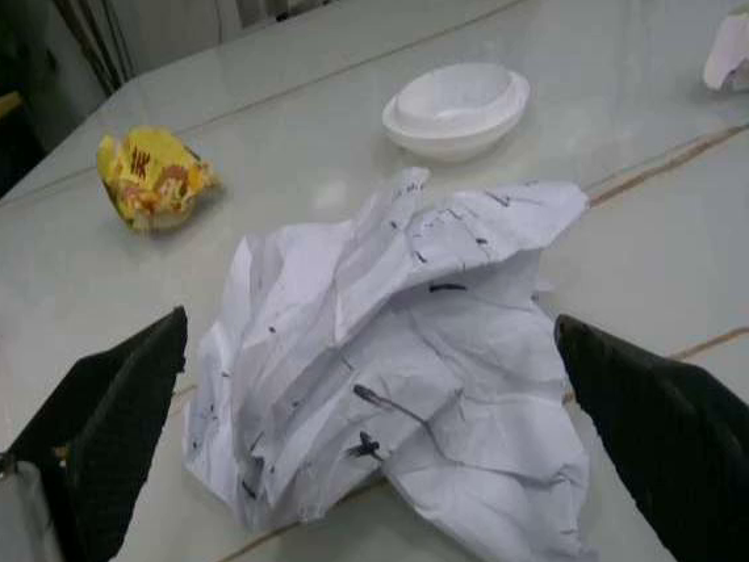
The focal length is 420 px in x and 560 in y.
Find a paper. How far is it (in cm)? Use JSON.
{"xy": [400, 303], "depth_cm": 12.6}
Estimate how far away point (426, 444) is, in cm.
13.4
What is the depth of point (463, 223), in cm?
12.9
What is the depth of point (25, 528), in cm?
6.0
